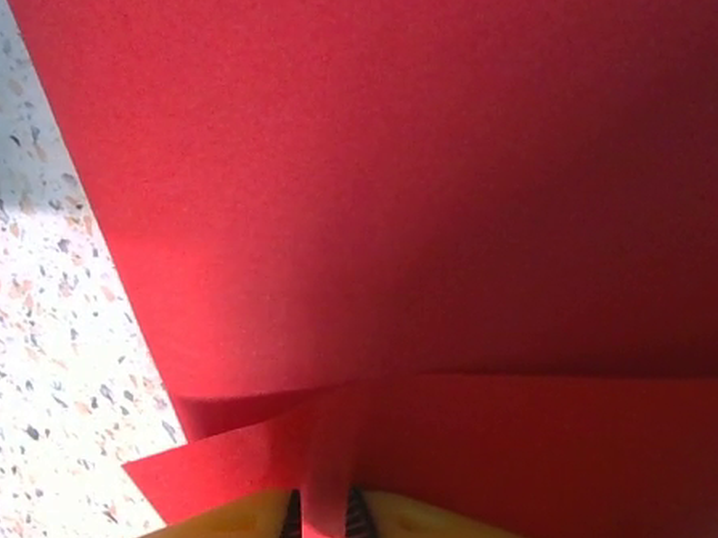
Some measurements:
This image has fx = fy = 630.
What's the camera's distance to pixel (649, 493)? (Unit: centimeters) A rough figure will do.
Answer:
7 centimeters
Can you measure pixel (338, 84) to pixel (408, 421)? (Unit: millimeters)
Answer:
42 millimeters
